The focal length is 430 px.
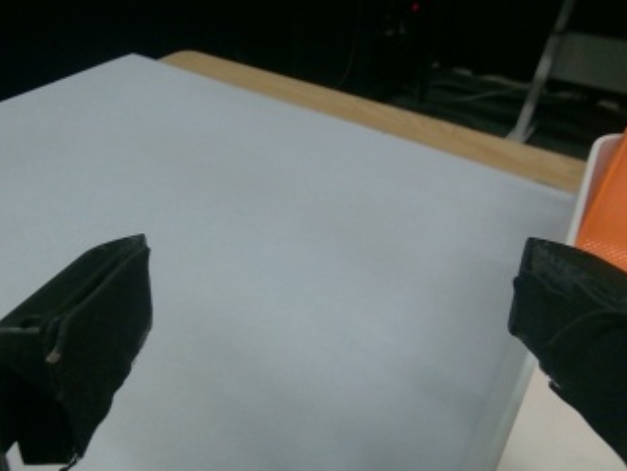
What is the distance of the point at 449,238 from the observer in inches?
12.37

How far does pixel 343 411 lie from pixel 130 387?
0.370 feet

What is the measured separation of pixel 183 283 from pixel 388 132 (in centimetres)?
29.7

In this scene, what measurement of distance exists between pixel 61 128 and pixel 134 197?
16.4 cm

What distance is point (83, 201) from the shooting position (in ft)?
1.108

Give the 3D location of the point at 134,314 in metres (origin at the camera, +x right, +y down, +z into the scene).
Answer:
(-0.035, 0.015, 0.080)

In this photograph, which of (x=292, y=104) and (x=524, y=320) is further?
(x=292, y=104)

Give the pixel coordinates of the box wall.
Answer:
(531,387)

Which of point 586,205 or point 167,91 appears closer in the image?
point 586,205

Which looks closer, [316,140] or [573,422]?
[573,422]

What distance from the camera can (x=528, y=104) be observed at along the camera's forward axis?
1.572 metres

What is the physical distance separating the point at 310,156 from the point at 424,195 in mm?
109

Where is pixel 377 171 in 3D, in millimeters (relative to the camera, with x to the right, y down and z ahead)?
(55, -56, 378)

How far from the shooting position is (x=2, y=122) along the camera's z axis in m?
0.435

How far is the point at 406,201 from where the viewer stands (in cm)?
34.6

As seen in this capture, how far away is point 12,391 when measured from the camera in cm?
5.9

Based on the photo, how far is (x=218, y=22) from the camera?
1.473 m

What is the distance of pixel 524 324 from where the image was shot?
0.298ft
